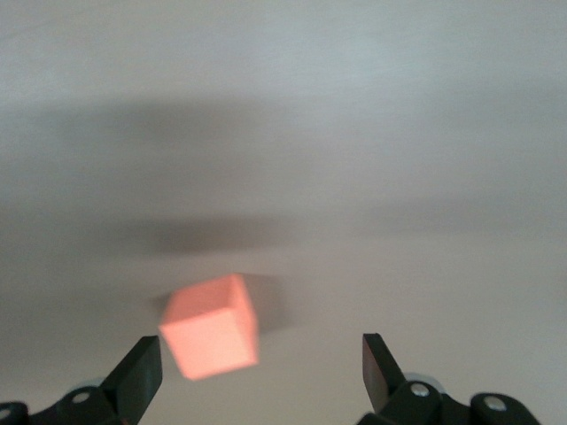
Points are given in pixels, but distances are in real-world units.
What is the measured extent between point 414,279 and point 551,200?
0.498ft

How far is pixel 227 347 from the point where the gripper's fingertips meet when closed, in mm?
140

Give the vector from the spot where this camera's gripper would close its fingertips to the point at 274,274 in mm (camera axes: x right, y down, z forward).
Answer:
(0, 0, 171)

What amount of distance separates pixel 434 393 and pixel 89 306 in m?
0.330

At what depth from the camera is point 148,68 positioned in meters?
0.265

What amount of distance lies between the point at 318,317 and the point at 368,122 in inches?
7.85

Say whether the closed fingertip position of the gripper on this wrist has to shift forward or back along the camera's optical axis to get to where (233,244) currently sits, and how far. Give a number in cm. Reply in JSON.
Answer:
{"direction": "forward", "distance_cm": 15.7}

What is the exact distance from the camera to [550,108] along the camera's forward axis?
0.300m

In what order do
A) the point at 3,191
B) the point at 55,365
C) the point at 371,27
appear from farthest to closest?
the point at 55,365 → the point at 3,191 → the point at 371,27

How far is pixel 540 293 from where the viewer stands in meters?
0.368

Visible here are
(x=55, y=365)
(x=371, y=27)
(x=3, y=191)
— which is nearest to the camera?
(x=371, y=27)

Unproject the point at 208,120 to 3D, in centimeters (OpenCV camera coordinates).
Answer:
(-6.3, -7.7, 28.2)

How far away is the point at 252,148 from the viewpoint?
0.959 feet

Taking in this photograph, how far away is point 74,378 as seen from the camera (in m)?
0.357

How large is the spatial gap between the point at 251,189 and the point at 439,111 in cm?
17.7

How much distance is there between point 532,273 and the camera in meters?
0.358

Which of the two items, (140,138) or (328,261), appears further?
(328,261)

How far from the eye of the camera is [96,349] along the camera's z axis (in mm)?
347

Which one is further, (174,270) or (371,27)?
(174,270)

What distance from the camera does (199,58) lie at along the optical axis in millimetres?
266

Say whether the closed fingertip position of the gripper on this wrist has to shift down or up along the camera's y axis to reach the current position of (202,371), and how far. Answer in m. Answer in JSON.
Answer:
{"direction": "down", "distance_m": 0.076}

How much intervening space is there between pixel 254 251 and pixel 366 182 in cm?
12.1

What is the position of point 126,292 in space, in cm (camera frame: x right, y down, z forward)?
(-15.4, 7.6, 32.9)

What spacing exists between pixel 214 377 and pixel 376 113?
316 mm

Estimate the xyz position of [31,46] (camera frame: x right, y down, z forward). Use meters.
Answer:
(-0.190, -0.125, 0.254)

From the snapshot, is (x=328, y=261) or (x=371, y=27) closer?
(x=371, y=27)

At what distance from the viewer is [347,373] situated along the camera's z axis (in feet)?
1.260
